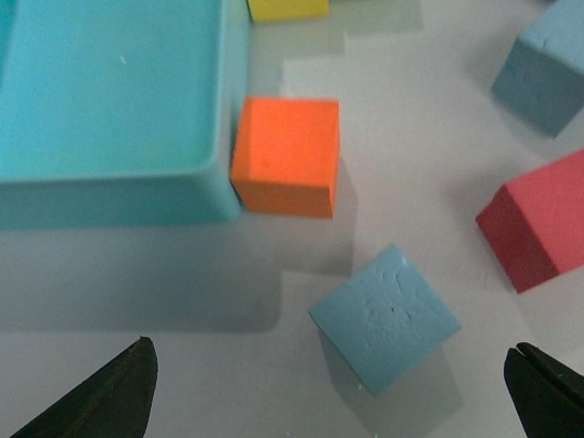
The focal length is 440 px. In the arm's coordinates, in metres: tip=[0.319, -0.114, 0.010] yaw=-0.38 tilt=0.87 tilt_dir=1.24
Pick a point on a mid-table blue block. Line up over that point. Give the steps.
Mid-table blue block: at (569, 54)
Spot straight below the gripper: (309, 397)
Gap right in the picture ≈ 0.154 m
Gap up in the picture ≈ 0.195 m
Picture right, in the arm's axes = (cos(yaw), sin(yaw)) = (cos(-0.38), sin(-0.38)) = (0.929, -0.371)
Picture up, in the arm's axes = (-sin(yaw), cos(yaw)) = (0.371, 0.929)
Move = gap right × picture right + gap up × picture up = 0.154 × (0.929, -0.371) + 0.195 × (0.371, 0.929) = (0.215, 0.124) m
Target = tip + move = (0.319, -0.114) + (0.215, 0.124) = (0.534, 0.010) m
Length of the move = √(0.215² + 0.124²) = 0.248 m
Lined up to begin with (within 0.02 m)? 0.248 ≥ 0.02, so no
